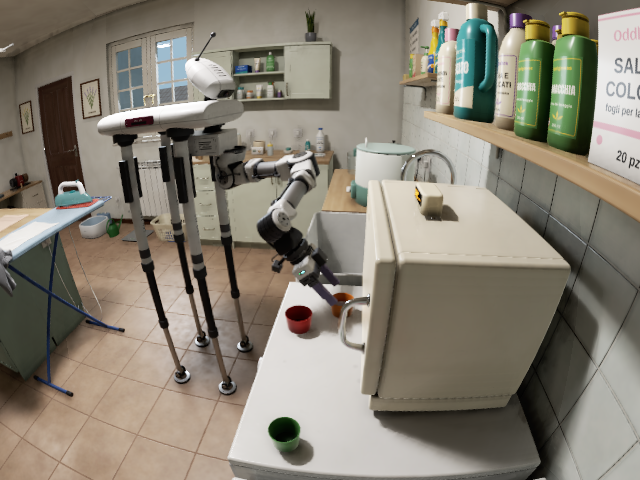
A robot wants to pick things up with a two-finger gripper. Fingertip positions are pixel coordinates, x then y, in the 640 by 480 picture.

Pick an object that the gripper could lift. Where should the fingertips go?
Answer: [[281, 329], [317, 328]]

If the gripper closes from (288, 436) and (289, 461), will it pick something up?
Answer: Yes

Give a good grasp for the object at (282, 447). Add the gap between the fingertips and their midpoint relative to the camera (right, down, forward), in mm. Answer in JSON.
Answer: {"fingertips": [[284, 438], [292, 460]], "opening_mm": 47, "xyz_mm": [-54, 355, 485]}

